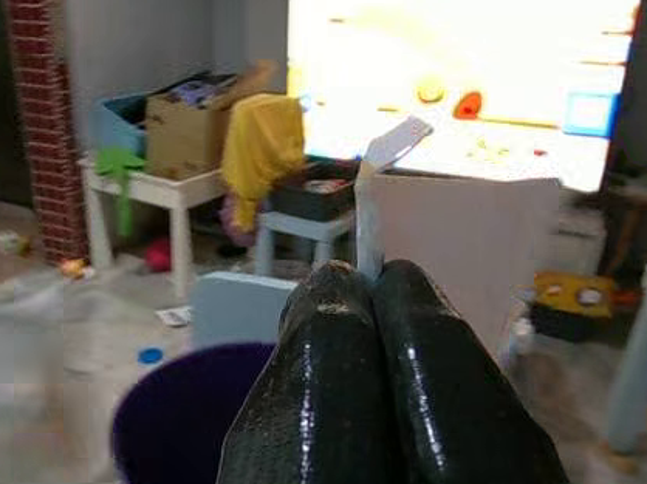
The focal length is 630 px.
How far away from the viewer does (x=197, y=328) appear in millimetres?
783

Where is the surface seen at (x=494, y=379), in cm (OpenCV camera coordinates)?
(1.8, 1.4, 6.5)

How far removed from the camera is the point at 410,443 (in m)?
0.060

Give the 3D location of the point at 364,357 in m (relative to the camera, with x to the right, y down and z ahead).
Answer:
(0.004, 0.012, 0.067)

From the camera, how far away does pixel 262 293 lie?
2.417ft

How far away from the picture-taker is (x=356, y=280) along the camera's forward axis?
0.299 feet

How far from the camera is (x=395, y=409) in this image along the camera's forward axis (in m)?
0.063

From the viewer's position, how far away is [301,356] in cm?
6.5

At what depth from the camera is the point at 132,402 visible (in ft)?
1.945

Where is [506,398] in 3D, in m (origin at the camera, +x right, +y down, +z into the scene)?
(0.018, 0.016, 0.064)

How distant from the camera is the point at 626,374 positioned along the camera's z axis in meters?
1.334

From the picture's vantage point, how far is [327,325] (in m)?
0.070
